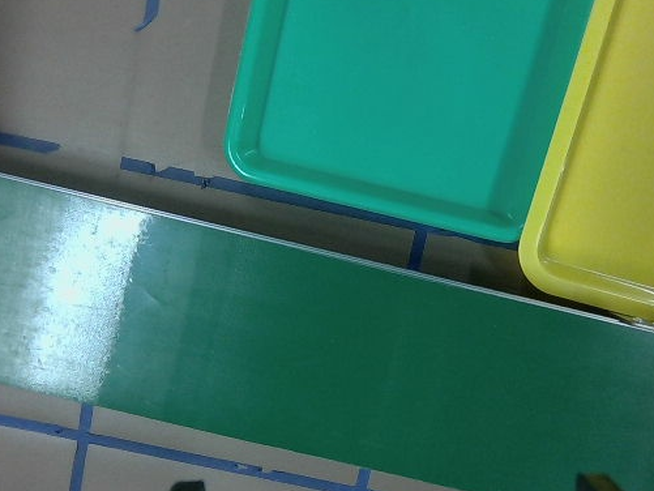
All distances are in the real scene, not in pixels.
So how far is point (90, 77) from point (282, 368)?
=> 10.8 inches
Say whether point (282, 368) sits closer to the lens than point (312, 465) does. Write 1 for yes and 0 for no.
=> 1
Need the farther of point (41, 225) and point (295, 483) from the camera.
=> point (295, 483)
